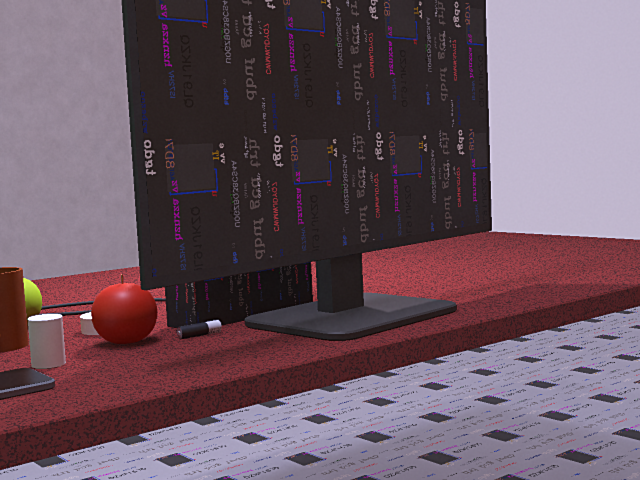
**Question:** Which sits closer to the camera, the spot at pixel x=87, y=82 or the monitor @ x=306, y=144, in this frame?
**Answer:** monitor @ x=306, y=144

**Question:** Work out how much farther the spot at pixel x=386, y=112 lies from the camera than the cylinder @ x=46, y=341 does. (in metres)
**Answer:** 0.216

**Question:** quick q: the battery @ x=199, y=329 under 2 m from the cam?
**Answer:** Yes

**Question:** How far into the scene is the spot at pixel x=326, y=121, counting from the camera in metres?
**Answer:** 1.038

